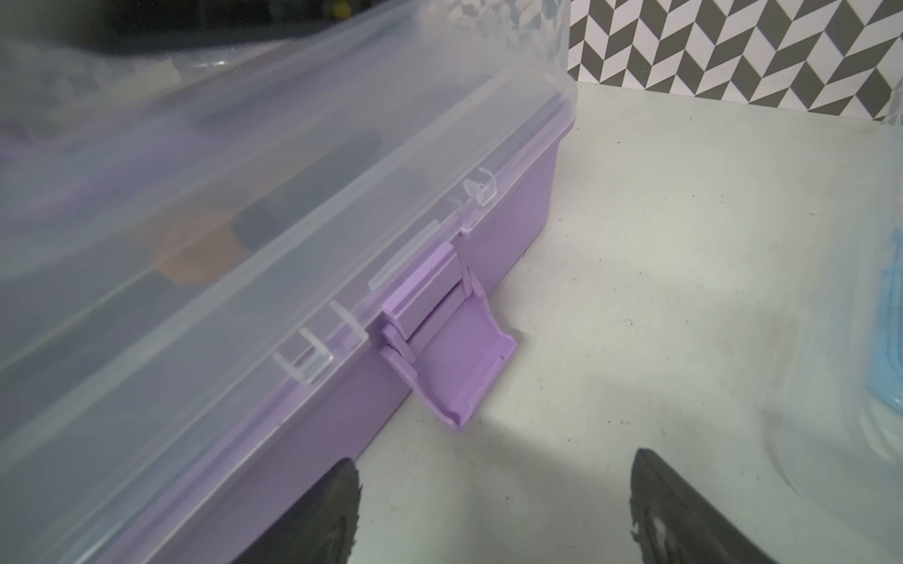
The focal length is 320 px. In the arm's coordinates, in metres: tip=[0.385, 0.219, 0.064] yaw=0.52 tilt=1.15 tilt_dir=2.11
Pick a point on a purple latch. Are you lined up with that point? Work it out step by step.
Purple latch: pixel (447, 349)
Where the gripper would land, going straight down: (476, 499)
Gap right in the picture ≈ -0.012 m
Gap up in the picture ≈ 0.047 m
Picture right, in the arm's axes = (cos(yaw), sin(yaw)) = (cos(0.52), sin(0.52)) = (0.868, 0.497)
Picture up, in the arm's axes = (-sin(yaw), cos(yaw)) = (-0.497, 0.868)
Move = gap right × picture right + gap up × picture up = -0.012 × (0.868, 0.497) + 0.047 × (-0.497, 0.868) = (-0.034, 0.035) m
Target = tip + move = (0.385, 0.219) + (-0.034, 0.035) = (0.351, 0.254) m
Distance to move = √((-0.034)² + 0.035²) = 0.049 m
Lined up (within 0.02 m)? 0.049 ≥ 0.02, so no
